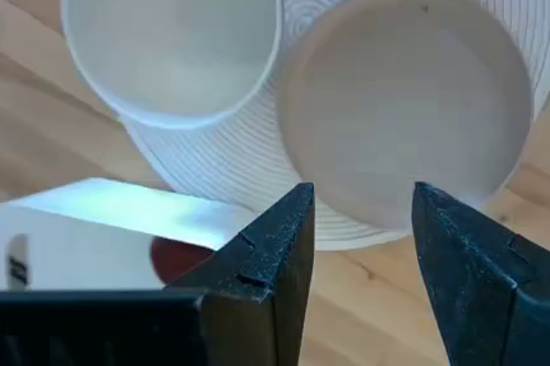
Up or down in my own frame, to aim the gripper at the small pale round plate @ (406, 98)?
down
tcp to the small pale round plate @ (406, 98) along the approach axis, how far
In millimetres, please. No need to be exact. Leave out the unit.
218
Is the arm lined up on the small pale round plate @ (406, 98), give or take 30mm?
Nope
